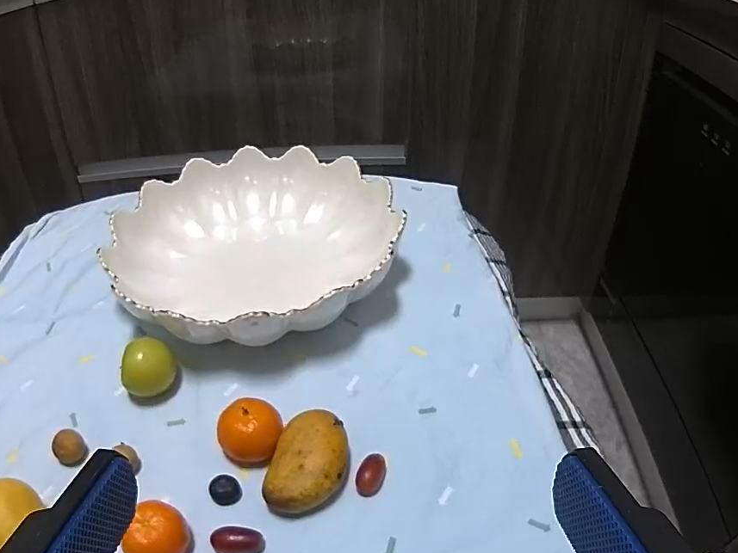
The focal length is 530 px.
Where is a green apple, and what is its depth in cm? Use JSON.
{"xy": [146, 365], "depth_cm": 38.5}
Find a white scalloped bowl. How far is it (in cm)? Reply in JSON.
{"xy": [249, 241], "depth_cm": 55.4}
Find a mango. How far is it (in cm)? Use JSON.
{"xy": [306, 459], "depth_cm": 32.7}
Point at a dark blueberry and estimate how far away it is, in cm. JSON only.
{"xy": [226, 490], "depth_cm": 33.2}
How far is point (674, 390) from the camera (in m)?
0.72
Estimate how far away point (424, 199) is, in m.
0.60
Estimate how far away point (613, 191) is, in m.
0.87
